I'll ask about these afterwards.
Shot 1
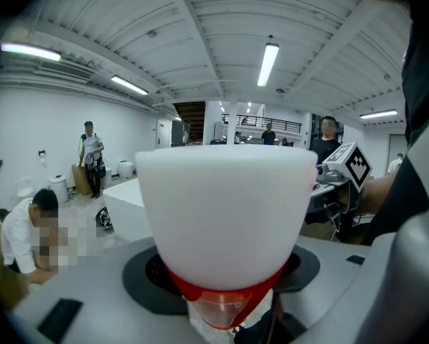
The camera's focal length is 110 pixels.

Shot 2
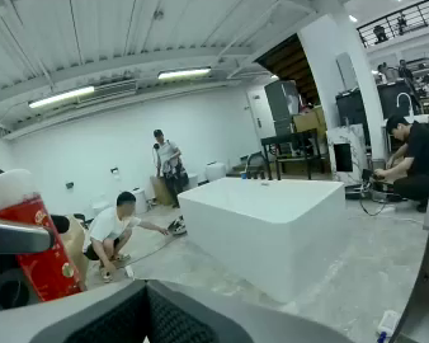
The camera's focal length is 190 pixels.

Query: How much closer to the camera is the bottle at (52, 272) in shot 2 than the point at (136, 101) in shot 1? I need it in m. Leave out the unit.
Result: 3.09
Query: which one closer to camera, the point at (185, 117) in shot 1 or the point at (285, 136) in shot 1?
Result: point at (185, 117) in shot 1
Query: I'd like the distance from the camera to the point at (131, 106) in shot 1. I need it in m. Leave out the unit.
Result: 3.35
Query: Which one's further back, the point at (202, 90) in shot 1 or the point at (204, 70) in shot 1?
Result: point at (202, 90) in shot 1
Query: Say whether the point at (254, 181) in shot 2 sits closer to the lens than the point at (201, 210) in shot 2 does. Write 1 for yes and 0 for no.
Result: 0
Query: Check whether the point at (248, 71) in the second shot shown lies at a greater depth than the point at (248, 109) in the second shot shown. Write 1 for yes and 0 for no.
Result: 0
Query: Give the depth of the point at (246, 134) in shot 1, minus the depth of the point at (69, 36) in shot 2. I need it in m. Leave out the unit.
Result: 6.51
